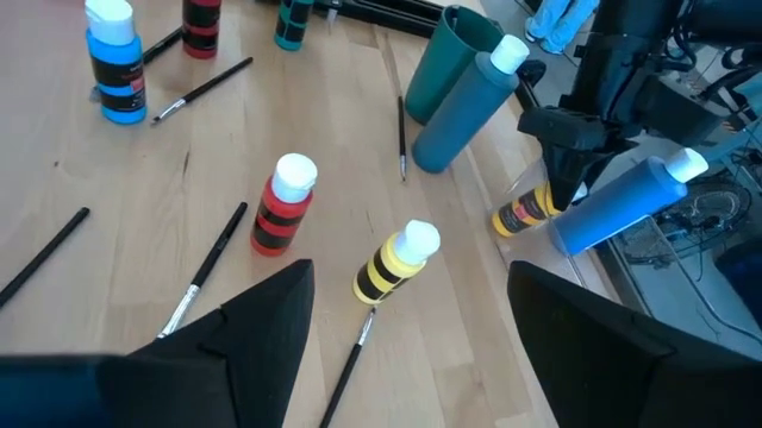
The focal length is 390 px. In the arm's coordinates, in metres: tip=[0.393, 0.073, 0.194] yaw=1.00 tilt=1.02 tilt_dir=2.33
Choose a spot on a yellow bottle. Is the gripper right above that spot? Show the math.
Yellow bottle: pixel (393, 268)
Going straight down, the gripper lands at: (285, 398)
Error right in the picture ~ 0.054 m
Error up in the picture ~ 0.080 m
Picture right, in the arm's axes = (cos(yaw), sin(yaw)) = (cos(1.00), sin(1.00)) = (0.540, 0.841)
Picture up, in the arm's axes = (-sin(yaw), cos(yaw)) = (-0.841, 0.540)
Move = error right * picture right + error up * picture up = 0.054 * (0.540, 0.841) + 0.080 * (-0.841, 0.540) = (-0.038, 0.089) m
Goal = tip + move = (0.393, 0.073) + (-0.038, 0.089) = (0.355, 0.162) m
Distance to move = sqrt((-0.038)**2 + 0.089**2) = 0.097 m
Lined up (within 0.02 m)? 0.097 >= 0.02, so no
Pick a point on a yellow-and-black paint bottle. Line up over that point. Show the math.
Yellow-and-black paint bottle: pixel (522, 215)
Going straight down, the gripper lands at: (285, 398)
Error right in the picture ~ 0.211 m
Error up in the picture ~ 0.179 m
Picture right, in the arm's axes = (cos(yaw), sin(yaw)) = (cos(1.00), sin(1.00)) = (0.540, 0.841)
Picture up, in the arm's axes = (-sin(yaw), cos(yaw)) = (-0.841, 0.540)
Move = error right * picture right + error up * picture up = 0.211 * (0.540, 0.841) + 0.179 * (-0.841, 0.540) = (-0.037, 0.274) m
Goal = tip + move = (0.393, 0.073) + (-0.037, 0.274) = (0.356, 0.347) m
Distance to move = sqrt((-0.037)**2 + 0.274**2) = 0.276 m
Lined up already (within 0.02 m)? 0.276 >= 0.02, so no
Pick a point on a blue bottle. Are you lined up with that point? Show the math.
Blue bottle: pixel (628, 202)
Going straight down, the gripper lands at: (285, 398)
Error right in the picture ~ 0.302 m
Error up in the picture ~ 0.185 m
Picture right, in the arm's axes = (cos(yaw), sin(yaw)) = (cos(1.00), sin(1.00)) = (0.540, 0.841)
Picture up, in the arm's axes = (-sin(yaw), cos(yaw)) = (-0.841, 0.540)
Move = error right * picture right + error up * picture up = 0.302 * (0.540, 0.841) + 0.185 * (-0.841, 0.540) = (0.007, 0.354) m
Goal = tip + move = (0.393, 0.073) + (0.007, 0.354) = (0.400, 0.427) m
Distance to move = sqrt(0.007**2 + 0.354**2) = 0.354 m
Lined up (within 0.02 m)? 0.354 >= 0.02, so no
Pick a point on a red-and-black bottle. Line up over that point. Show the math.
Red-and-black bottle: pixel (281, 212)
Going straight down, the gripper lands at: (285, 398)
Error right in the picture ~ -0.031 m
Error up in the picture ~ 0.105 m
Picture right, in the arm's axes = (cos(yaw), sin(yaw)) = (cos(1.00), sin(1.00)) = (0.540, 0.841)
Picture up, in the arm's axes = (-sin(yaw), cos(yaw)) = (-0.841, 0.540)
Move = error right * picture right + error up * picture up = -0.031 * (0.540, 0.841) + 0.105 * (-0.841, 0.540) = (-0.105, 0.031) m
Goal = tip + move = (0.393, 0.073) + (-0.105, 0.031) = (0.288, 0.104) m
Distance to move = sqrt((-0.105)**2 + 0.031**2) = 0.109 m
Lined up already (within 0.02 m)? 0.109 >= 0.02, so no
